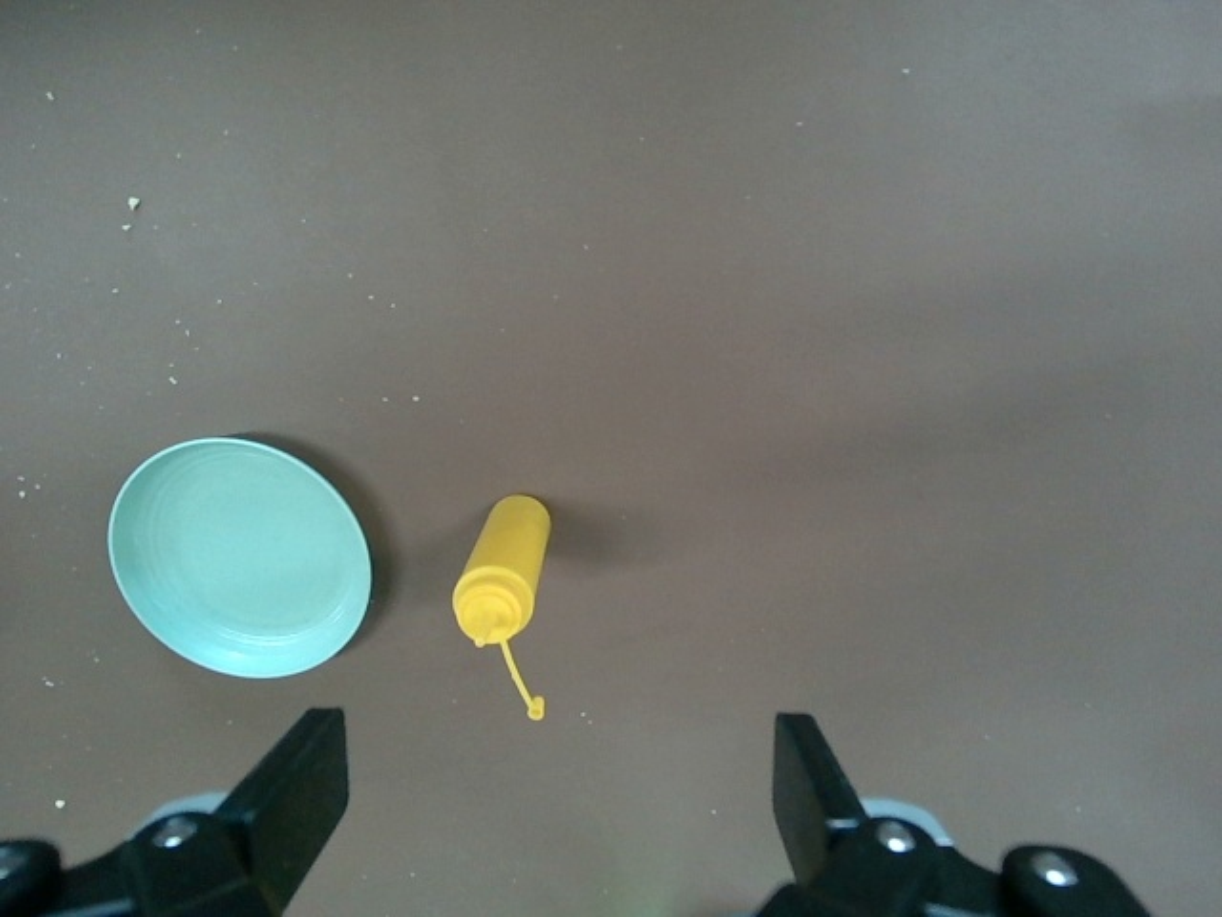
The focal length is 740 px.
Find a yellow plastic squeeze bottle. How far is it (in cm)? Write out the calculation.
Location: (499, 583)
Edge pixels: (453, 605), (533, 607)
Span in the image = √((533 - 453)² + (607 - 605)²) = 80 px
True span ≈ 4.6 cm
Depth = focal length · true span / span in the image = 740 · 4.6 / 80 = 42.5 cm
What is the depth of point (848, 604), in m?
0.58
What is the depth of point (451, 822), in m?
0.66
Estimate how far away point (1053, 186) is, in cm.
48.8
